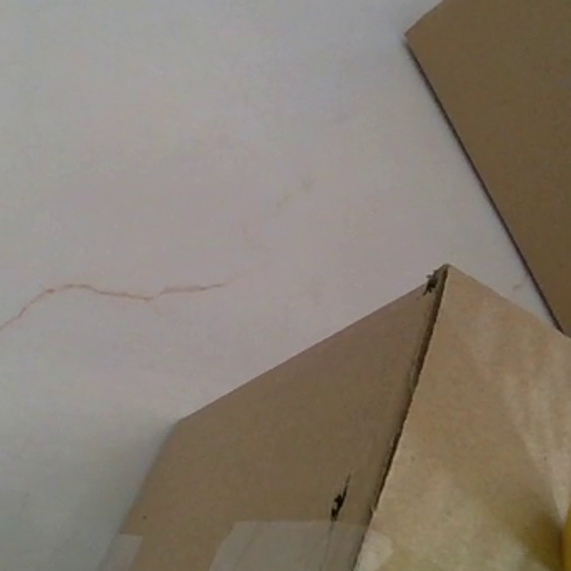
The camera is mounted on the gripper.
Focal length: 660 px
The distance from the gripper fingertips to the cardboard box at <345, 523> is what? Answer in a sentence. Distance from the claw tips to the cardboard box at <345, 523> is estimated at 1.6cm.
